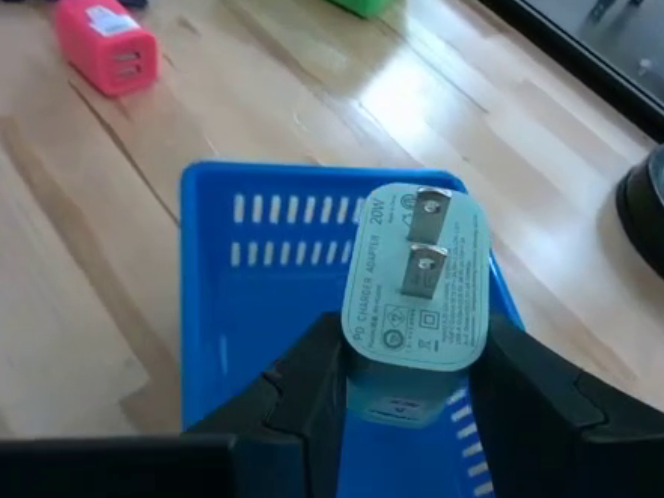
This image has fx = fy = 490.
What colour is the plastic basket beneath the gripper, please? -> The plastic basket is blue.
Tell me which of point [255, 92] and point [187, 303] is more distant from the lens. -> point [255, 92]
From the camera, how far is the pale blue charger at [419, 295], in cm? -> 9.7
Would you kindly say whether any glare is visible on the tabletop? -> Yes, there is a bright patch of reflected light on the wooden tabletop near the top of the photo.
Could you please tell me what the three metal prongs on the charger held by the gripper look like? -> The charger actually shows two metal prongs, not three, and they are flat blades with a hole in each.
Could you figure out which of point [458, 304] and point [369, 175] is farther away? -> point [369, 175]
